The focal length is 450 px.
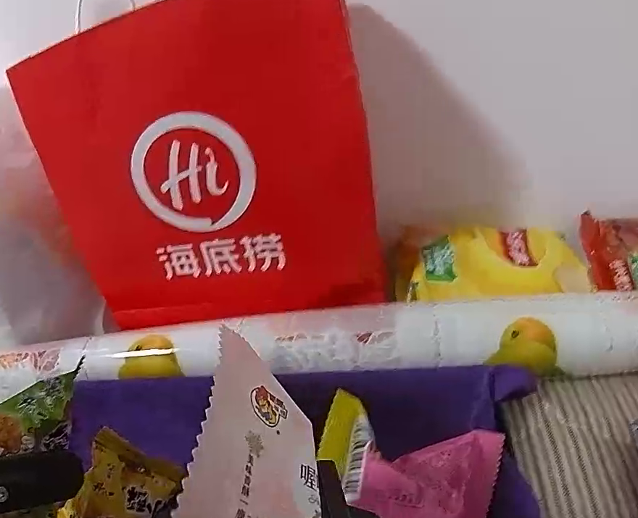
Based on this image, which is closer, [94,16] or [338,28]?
[338,28]

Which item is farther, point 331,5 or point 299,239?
point 299,239

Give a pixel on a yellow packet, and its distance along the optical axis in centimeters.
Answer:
(116, 495), 18.9 centimeters

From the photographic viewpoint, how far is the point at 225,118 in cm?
26.1

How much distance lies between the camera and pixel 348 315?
0.924ft

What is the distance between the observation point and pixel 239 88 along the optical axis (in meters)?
0.251

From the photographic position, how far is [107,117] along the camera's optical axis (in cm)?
26.1

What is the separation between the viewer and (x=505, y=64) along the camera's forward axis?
0.339 metres

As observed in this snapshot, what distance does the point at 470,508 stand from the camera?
0.166m

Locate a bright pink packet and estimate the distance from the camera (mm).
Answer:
(426, 489), 157 mm

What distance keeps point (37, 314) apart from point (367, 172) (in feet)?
0.956

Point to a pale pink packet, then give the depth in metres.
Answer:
(244, 482), 0.080 metres

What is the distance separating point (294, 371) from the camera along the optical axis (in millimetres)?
272

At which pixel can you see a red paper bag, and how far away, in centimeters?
(210,172), 27.9 centimeters

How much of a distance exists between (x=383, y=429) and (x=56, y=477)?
18.6 centimetres

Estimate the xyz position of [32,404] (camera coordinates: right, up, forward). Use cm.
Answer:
(-10.4, -4.8, 13.1)

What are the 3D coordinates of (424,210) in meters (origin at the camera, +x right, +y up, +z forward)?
(0.097, 0.047, 0.408)

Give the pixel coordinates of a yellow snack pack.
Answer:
[483, 259]

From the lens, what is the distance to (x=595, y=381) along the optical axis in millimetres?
275

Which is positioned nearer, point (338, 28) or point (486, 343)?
point (338, 28)

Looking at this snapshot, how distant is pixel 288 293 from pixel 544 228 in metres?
0.264

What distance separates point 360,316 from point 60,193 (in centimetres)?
23.2
